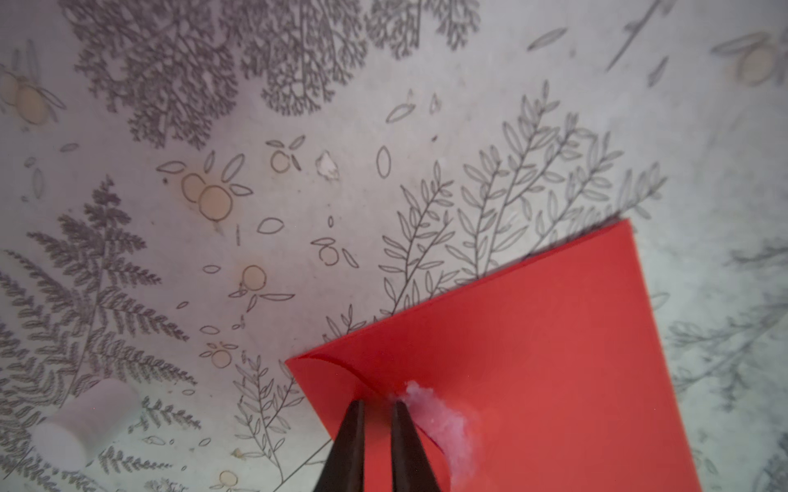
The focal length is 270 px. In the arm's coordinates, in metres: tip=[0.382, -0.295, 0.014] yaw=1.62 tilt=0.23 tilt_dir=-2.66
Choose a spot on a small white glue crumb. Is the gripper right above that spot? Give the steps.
Small white glue crumb: at (441, 422)
Going straight down, the gripper lands at: (384, 411)
Offset right in the image: about 0.019 m
Offset up in the image: about 0.000 m
Image right, in the arm's axes = (cos(yaw), sin(yaw)) = (cos(1.62), sin(1.62)) = (-0.049, 0.999)
Image up, in the arm's axes = (-sin(yaw), cos(yaw)) = (-0.999, -0.049)
Move = offset right * image right + offset up * image up = 0.019 * (-0.049, 0.999) + 0.000 * (-0.999, -0.049) = (-0.001, 0.019) m
New position = tip + move = (0.382, -0.295) + (-0.001, 0.019) = (0.381, -0.276) m
Length of the move = sqrt((-0.001)^2 + 0.019^2) = 0.019 m
Lined up (within 0.02 m)? 0.019 < 0.02, so yes
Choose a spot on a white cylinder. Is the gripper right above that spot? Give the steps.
White cylinder: at (72, 436)
Going straight down, the gripper lands at: (384, 411)
Offset right in the image: about -0.098 m
Offset up in the image: about 0.000 m
Image right, in the arm's axes = (cos(yaw), sin(yaw)) = (cos(1.62), sin(1.62)) = (-0.049, 0.999)
Image up, in the arm's axes = (-sin(yaw), cos(yaw)) = (-0.999, -0.049)
Move = offset right * image right + offset up * image up = -0.098 * (-0.049, 0.999) + 0.000 * (-0.999, -0.049) = (0.005, -0.098) m
New position = tip + move = (0.382, -0.295) + (0.005, -0.098) = (0.387, -0.393) m
Length of the move = sqrt(0.005^2 + (-0.098)^2) = 0.098 m
Lined up (within 0.02 m)? 0.098 >= 0.02, so no
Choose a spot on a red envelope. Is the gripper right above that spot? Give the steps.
Red envelope: at (534, 349)
Going straight down, the gripper lands at: (384, 411)
Offset right in the image: about 0.044 m
Offset up in the image: about 0.028 m
Image right, in the arm's axes = (cos(yaw), sin(yaw)) = (cos(1.62), sin(1.62)) = (-0.049, 0.999)
Image up, in the arm's axes = (-sin(yaw), cos(yaw)) = (-0.999, -0.049)
Move = offset right * image right + offset up * image up = 0.044 * (-0.049, 0.999) + 0.028 * (-0.999, -0.049) = (-0.030, 0.043) m
New position = tip + move = (0.382, -0.295) + (-0.030, 0.043) = (0.352, -0.252) m
Length of the move = sqrt((-0.030)^2 + 0.043^2) = 0.052 m
Lined up (within 0.02 m)? 0.052 >= 0.02, so no
